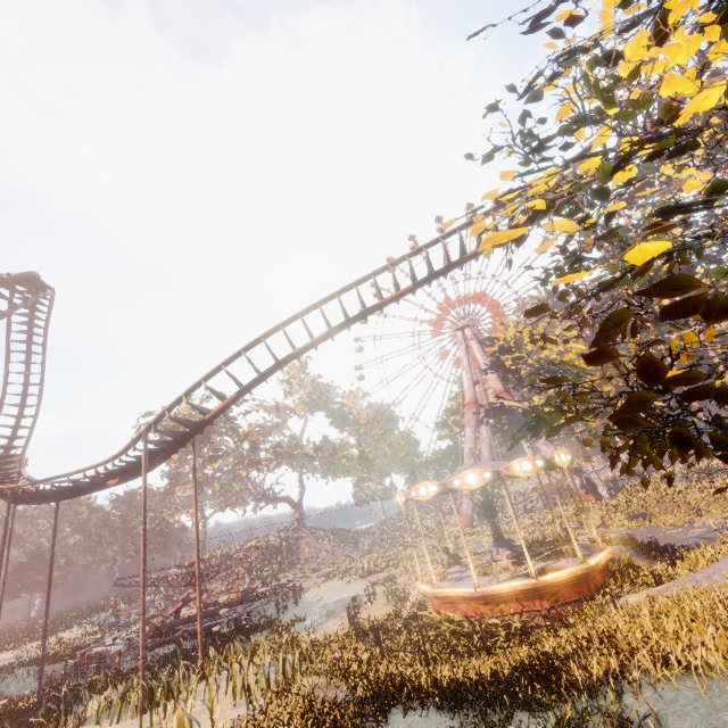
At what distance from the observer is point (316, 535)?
57375mm

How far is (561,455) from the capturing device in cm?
1418

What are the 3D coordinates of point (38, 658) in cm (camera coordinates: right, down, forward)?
(-2038, 1839, 2277)

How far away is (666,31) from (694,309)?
2373 millimetres

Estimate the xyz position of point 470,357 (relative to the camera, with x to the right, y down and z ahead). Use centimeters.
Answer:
(1681, -99, 5753)

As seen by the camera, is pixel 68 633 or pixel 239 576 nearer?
pixel 68 633

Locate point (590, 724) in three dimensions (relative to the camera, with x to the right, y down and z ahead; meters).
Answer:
(3.20, 5.08, 5.14)

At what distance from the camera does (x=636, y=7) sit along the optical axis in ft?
12.1

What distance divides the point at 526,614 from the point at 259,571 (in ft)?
147

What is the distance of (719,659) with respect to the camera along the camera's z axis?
18.9 feet

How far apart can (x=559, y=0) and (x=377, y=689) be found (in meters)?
11.9

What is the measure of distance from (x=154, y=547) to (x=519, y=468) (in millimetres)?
80190

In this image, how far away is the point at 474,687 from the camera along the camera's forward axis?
7.69m

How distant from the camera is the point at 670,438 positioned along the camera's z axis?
7.03 feet

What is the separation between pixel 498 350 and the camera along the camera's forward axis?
36.6m

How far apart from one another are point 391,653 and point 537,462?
8.66m

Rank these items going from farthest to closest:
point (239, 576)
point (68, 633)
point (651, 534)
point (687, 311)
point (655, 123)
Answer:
1. point (239, 576)
2. point (68, 633)
3. point (651, 534)
4. point (655, 123)
5. point (687, 311)

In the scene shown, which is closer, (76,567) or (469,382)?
(469,382)

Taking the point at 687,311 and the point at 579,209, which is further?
the point at 579,209

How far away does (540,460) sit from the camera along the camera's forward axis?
1352cm

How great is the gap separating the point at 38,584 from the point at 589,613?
66.7 meters

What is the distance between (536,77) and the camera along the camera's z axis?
3018 mm

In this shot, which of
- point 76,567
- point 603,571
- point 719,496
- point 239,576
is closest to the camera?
point 603,571
